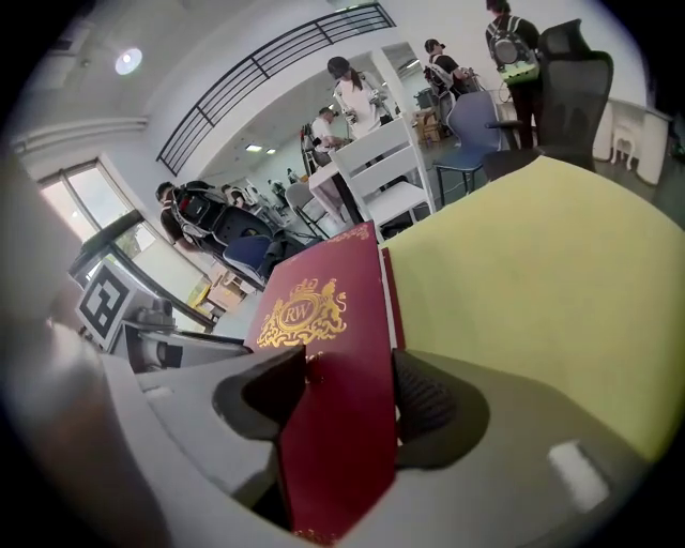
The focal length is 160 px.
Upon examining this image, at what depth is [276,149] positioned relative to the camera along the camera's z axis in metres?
4.519

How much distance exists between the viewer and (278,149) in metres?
4.543

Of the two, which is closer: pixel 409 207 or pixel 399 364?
pixel 399 364

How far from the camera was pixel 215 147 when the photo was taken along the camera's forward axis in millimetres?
2363

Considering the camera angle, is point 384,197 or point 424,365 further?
point 384,197

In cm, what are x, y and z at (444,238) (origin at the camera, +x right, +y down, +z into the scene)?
(12.0, -3.9, 18.0)

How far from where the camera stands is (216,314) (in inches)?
103.88

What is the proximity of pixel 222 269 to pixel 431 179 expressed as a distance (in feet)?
11.524

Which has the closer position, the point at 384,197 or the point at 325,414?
the point at 325,414

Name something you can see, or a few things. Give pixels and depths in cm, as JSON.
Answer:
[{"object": "book", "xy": [321, 343], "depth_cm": 10.5}]

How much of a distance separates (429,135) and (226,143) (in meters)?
4.157

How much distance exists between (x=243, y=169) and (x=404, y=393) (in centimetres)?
659.1

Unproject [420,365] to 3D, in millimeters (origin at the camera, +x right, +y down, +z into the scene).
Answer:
(33, 43, 63)

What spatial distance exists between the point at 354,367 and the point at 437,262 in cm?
14.0

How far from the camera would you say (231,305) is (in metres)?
2.592

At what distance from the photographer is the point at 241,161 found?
12.548 ft

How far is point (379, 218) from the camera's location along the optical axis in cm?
86.7

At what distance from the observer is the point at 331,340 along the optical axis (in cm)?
10.3
